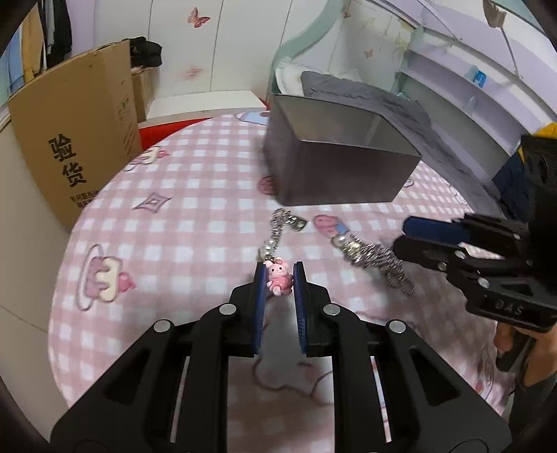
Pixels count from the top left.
How much is the distance from the spot at 257,90 to the pink-and-white checked cloth at pixel 181,195? Answer in a sentence.
Taking depth into account, the spot at 257,90 and the pink-and-white checked cloth at pixel 181,195 are 132.0 cm apart.
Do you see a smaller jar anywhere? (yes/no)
no
For this image, is the camera closer to the spot at 263,169 or not, when compared with the grey metal box at pixel 334,164? (yes/no)
no
How much distance separates the camera from the spot at 178,171? Answer in a sentence.
The distance between the lens and the spot at 178,171 is 18.9 cm.
From this vantage point, how far off is the spot at 260,31? Answer in a sentence.
The spot at 260,31 is at a depth of 90.5 cm.
